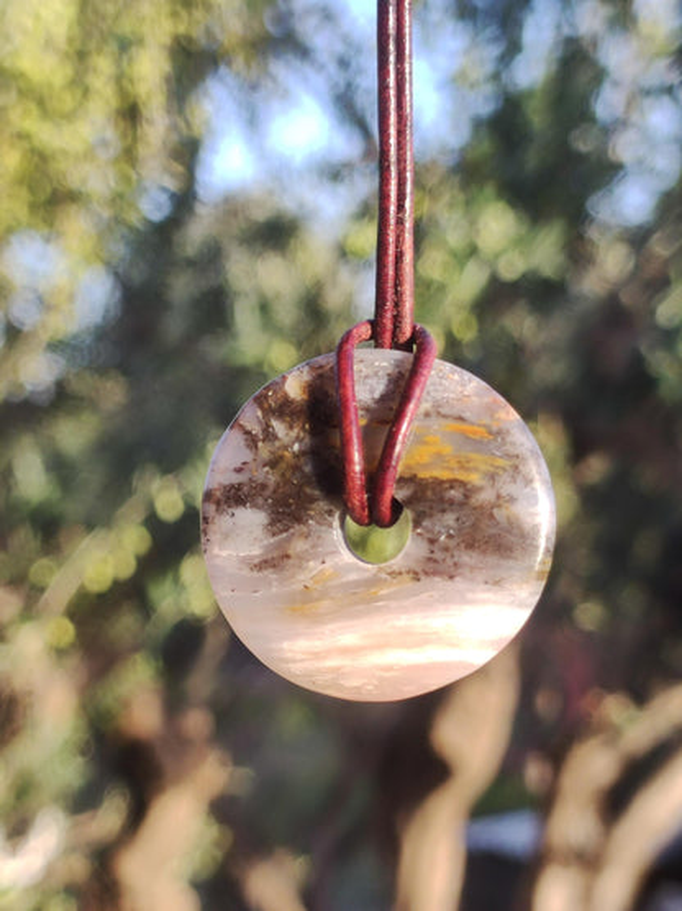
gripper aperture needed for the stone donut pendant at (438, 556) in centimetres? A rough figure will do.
4 centimeters
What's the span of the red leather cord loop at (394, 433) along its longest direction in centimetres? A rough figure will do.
2 centimeters
